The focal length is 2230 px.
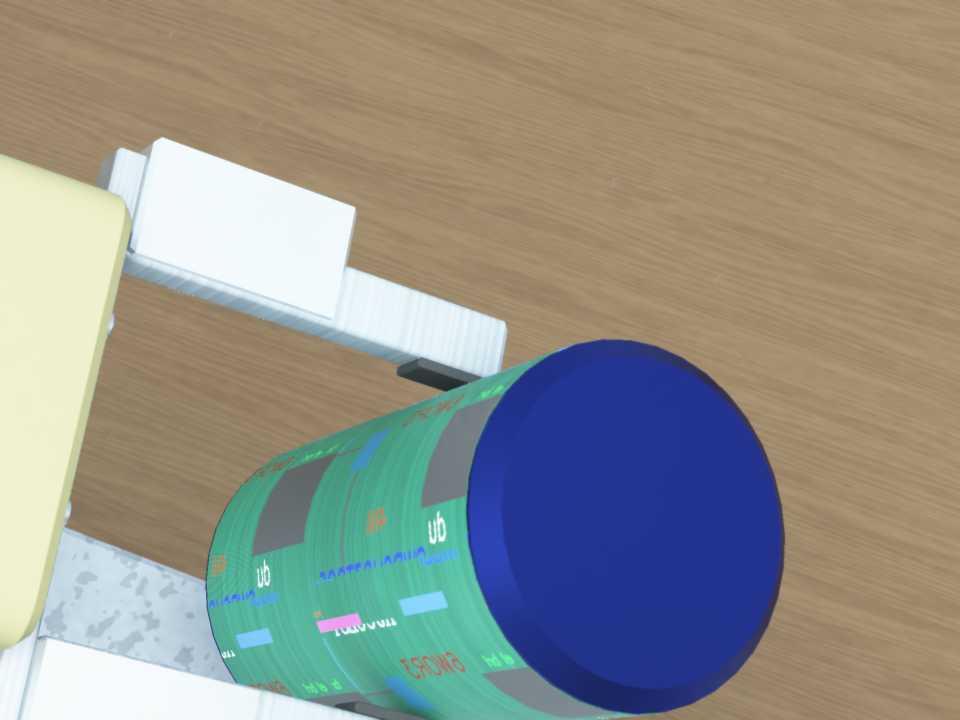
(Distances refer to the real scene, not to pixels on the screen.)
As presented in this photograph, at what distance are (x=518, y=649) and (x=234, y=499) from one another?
0.12m

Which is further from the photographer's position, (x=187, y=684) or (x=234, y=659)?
(x=234, y=659)

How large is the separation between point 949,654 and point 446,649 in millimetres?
1005

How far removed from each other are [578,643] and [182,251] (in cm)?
10.6

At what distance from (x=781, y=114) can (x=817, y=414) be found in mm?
226

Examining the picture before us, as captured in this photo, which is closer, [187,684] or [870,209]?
[187,684]

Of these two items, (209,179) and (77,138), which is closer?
(209,179)

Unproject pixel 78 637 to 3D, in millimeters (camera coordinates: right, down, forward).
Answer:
(-96, 66, 531)

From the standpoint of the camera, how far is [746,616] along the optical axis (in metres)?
0.39

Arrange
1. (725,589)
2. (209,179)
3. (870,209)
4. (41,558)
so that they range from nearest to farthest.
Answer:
(41,558)
(725,589)
(209,179)
(870,209)

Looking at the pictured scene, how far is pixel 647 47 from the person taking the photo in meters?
1.55

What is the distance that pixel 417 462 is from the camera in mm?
397

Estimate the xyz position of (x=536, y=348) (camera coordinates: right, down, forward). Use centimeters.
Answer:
(3.7, -0.7, 144.4)

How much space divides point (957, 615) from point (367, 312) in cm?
99.0

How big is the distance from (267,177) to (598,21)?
3.798ft

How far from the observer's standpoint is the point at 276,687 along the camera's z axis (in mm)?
456

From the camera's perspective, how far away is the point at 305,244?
1.397 ft

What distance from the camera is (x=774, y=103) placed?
1524mm

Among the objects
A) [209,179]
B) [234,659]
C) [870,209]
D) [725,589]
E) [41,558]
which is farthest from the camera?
[870,209]

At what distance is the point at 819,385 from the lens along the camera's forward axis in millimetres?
1428

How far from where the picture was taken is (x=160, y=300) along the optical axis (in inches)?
57.70

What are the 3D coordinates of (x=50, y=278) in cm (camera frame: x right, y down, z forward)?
(-7.3, -1.4, 37.8)

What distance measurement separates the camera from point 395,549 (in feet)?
1.30
